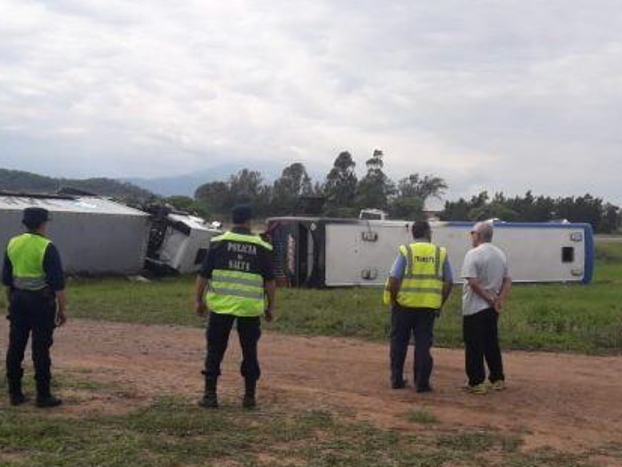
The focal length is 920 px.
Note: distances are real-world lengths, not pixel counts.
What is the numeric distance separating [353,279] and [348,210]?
122 feet

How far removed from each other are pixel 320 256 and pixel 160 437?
60.1ft

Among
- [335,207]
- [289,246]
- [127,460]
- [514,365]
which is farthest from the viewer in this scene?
[335,207]

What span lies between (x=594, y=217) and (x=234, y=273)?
74577 millimetres

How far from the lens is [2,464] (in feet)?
19.2

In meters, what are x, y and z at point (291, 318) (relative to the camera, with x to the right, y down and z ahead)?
(-0.34, 1.50, 16.16)

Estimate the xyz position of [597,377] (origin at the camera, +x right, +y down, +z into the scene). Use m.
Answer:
(3.53, 1.77, 11.18)

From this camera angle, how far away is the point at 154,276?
29.3 m

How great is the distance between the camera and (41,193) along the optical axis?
31.9 meters

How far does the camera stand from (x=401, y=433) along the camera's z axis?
24.0 ft

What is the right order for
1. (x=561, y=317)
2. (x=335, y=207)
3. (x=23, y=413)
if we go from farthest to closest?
(x=335, y=207) → (x=561, y=317) → (x=23, y=413)

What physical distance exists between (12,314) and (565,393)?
5610 millimetres

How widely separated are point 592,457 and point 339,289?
57.6ft

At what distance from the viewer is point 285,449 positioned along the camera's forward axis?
262 inches

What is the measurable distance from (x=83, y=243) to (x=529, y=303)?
14.3 meters

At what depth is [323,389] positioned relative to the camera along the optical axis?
933cm

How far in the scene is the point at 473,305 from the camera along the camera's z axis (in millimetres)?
9373

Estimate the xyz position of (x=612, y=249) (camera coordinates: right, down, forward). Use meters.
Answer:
(15.93, 0.84, 48.29)

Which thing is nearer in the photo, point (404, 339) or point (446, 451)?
point (446, 451)

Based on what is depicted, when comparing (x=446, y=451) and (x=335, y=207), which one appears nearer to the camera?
(x=446, y=451)

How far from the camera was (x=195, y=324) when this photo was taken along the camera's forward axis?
15700 mm

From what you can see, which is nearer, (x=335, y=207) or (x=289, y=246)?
(x=289, y=246)

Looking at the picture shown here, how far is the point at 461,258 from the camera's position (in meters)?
26.5
